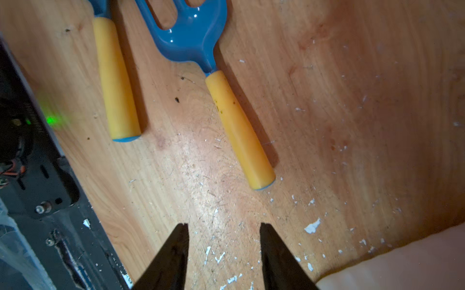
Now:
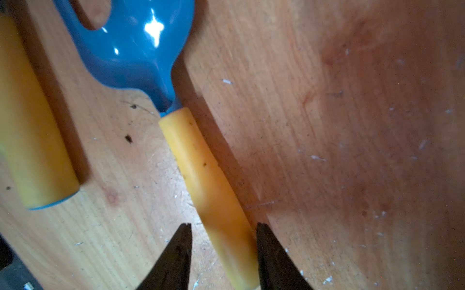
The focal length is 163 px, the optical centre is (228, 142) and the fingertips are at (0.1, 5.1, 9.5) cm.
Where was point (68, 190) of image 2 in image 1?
[136, 132]
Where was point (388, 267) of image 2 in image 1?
[352, 189]
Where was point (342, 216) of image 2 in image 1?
[318, 151]
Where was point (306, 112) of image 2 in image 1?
[291, 79]
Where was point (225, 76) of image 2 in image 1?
[241, 58]
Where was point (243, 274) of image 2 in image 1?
[258, 174]
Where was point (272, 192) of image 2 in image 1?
[270, 134]
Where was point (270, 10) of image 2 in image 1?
[268, 19]
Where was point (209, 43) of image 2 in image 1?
[232, 38]
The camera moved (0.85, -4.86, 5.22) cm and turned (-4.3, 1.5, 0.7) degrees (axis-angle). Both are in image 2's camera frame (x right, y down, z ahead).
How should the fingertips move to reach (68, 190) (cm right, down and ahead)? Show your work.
Match in image 1: (136, 132)
Lens distortion: small
Without the rotation = (136, 132) rotated by (4.3, -1.5, -0.7) degrees = (129, 121)
Parallax in y = 121 − 190 = -69 px
Pixels from centre = 121 − 142 = -21 px
Depth = (focal length × move down − pixels from centre × move ahead) ÷ parallax = (163 × (-4.86) − (-21) × 5.22) ÷ (-69) = (-792.18 − (-109.62)) ÷ (-69) = -682.56 ÷ (-69) = 9.9 cm
Right of the camera ≈ -9.7 cm
Down from the camera ≈ 2.7 cm
From the fingertips = (right, down, depth) − fingertips = (-9.7, 2.7, 9.9) − (0.1, 5.1, 9.5) = (-9.8, -2.4, 0.4) cm
Between the fingers? no
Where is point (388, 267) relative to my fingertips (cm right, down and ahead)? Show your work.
Match in image 1: (352, 189)
Lens distortion: small
Without the rotation = (352, 189) rotated by (4.3, -1.5, -0.7) degrees = (344, 174)
Parallax in y = 174 − 267 = -93 px
Pixels from centre = 174 − 142 = 32 px
Depth = (focal length × move down − pixels from centre × move ahead) ÷ parallax = (163 × (-4.86) − 32 × 5.22) ÷ (-93) = (-792.18 − 167.04) ÷ (-93) = -959.22 ÷ (-93) = 10.3 cm
Right of the camera ≈ 10.2 cm
Down from the camera ≈ 7.4 cm
From the fingertips = (right, down, depth) − fingertips = (10.2, 7.4, 10.3) − (0.1, 5.1, 9.5) = (10.1, 2.3, 0.8) cm
Between the fingers? no
